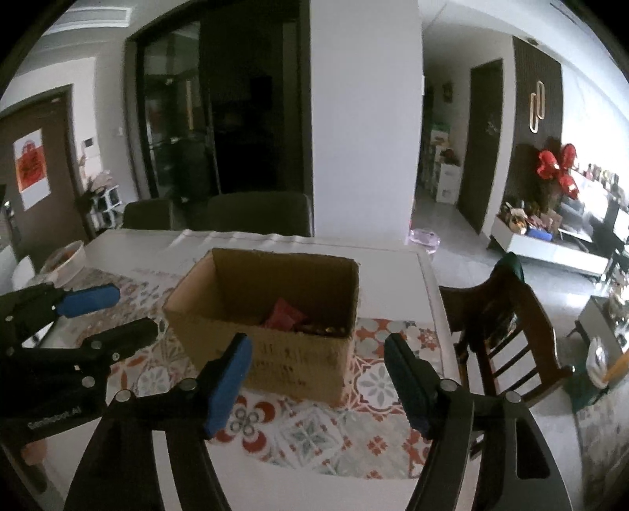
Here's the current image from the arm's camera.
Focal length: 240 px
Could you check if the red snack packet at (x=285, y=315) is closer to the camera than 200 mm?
no
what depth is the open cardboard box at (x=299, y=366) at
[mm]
255 mm
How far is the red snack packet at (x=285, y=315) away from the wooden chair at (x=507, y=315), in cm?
51.5 cm
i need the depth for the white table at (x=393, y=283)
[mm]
529 mm
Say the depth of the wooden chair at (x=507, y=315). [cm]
44.8 cm
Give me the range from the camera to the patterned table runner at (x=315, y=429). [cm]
27.8 cm
